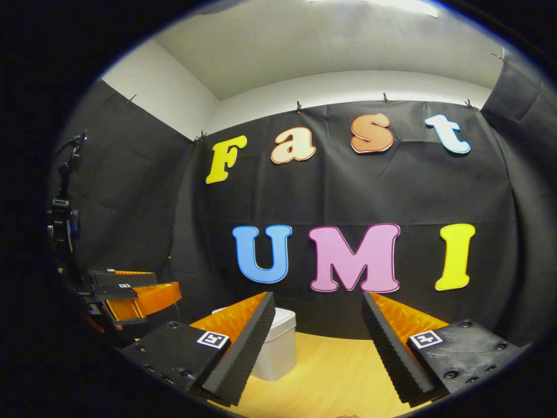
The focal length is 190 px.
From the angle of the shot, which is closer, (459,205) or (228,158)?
(459,205)

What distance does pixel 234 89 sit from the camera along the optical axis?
1.499 meters

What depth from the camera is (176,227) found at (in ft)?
3.047

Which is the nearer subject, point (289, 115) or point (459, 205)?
point (459, 205)

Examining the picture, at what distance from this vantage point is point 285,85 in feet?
4.021

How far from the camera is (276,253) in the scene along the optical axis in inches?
29.67

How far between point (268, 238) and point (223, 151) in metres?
0.650

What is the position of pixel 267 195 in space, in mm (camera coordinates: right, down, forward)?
(-49, -66, 834)

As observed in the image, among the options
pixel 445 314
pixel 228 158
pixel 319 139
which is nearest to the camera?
pixel 445 314

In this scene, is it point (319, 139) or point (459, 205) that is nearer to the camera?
point (459, 205)

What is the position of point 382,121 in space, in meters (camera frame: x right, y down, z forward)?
(0.457, -0.477, 0.674)

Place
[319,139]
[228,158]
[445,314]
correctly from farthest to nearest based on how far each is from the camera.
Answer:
[228,158] → [319,139] → [445,314]

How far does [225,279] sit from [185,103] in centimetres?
167.2

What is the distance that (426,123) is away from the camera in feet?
1.842

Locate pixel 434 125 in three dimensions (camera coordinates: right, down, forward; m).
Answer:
(0.679, -0.453, 0.538)

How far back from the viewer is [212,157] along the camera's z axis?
41.00 inches

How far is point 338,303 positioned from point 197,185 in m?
0.976

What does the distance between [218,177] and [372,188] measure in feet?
2.566

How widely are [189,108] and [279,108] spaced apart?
0.902 metres

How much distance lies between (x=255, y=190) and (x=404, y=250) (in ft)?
2.305

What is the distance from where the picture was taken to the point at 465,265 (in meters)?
0.387

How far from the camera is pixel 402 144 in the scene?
23.55 inches

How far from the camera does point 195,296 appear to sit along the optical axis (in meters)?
0.866
